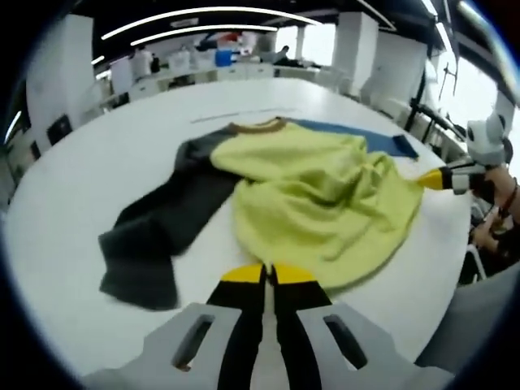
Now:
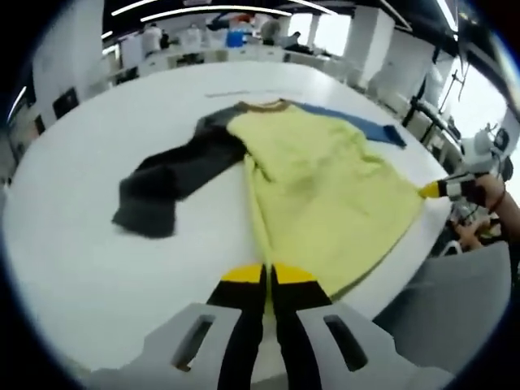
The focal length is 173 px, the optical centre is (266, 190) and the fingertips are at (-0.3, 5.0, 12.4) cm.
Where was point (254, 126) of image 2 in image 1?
[248, 150]
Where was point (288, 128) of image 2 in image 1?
[287, 148]
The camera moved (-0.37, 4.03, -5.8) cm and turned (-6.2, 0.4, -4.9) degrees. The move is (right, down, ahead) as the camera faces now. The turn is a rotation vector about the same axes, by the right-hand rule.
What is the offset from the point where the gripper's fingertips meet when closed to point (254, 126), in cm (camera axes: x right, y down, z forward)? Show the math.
In image 1: (248, 150)
Lens distortion: too large to triangulate
Depth by eye: about 26.7 cm
Right of the camera: about -1.9 cm
Down from the camera: about -10.5 cm
From the fingertips = (right, down, depth) - fingertips = (-1.9, -10.5, 26.7) - (-0.3, 5.0, 12.4) = (-1.6, -15.5, 14.3) cm
Is that point where the fingertips would close? no
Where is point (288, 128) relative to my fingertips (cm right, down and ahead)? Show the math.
In image 1: (287, 148)
Lens distortion: too large to triangulate
Depth by eye: about 27.8 cm
Right of the camera: about 3.8 cm
Down from the camera: about -10.5 cm
From the fingertips = (right, down, depth) - fingertips = (3.8, -10.5, 27.8) - (-0.3, 5.0, 12.4) = (4.1, -15.5, 15.4) cm
Is that point where the fingertips would close? no
